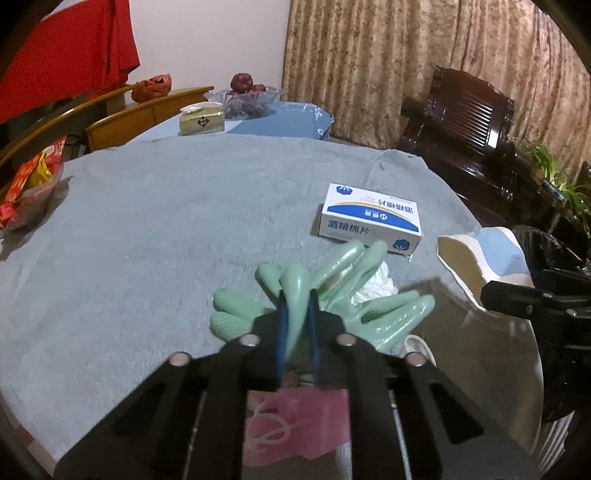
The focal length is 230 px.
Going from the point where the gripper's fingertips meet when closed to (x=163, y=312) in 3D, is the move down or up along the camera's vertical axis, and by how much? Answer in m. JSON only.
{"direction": "down", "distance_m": 0.022}

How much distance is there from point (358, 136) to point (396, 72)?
0.776 metres

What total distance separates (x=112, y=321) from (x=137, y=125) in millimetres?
1189

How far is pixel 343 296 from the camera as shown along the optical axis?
0.138m

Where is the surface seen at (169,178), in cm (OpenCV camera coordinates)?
(-20.6, -10.4, 31.4)

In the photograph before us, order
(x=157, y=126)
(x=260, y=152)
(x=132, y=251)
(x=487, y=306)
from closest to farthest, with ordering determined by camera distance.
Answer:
(x=487, y=306) < (x=132, y=251) < (x=260, y=152) < (x=157, y=126)

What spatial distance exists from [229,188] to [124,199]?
0.579 feet

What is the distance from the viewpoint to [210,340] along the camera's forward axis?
14.7cm

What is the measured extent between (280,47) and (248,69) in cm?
53.8

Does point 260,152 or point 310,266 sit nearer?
point 310,266

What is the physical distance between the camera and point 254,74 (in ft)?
5.644

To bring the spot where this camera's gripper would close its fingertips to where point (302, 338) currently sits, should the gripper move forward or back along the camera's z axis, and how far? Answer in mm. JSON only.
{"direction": "back", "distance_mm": 26}

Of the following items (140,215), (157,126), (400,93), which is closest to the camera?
(140,215)

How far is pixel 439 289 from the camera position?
18.9cm

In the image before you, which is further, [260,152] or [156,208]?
[260,152]

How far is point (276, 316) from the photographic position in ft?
0.319

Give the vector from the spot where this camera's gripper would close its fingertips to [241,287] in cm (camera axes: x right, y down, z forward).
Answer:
(-4.7, 0.2, 5.3)

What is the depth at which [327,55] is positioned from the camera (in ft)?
5.325

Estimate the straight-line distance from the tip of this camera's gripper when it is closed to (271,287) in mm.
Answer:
49

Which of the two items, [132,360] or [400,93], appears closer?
[132,360]

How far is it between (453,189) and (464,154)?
0.565 meters

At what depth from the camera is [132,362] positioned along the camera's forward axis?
121 millimetres

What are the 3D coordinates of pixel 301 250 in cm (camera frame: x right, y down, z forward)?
(0.4, 0.7, 21.9)

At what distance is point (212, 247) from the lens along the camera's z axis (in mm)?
214

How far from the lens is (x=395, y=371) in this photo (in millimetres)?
64

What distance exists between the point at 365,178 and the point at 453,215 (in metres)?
0.148

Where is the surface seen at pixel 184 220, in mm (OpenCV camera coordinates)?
(-133, -26, 241)
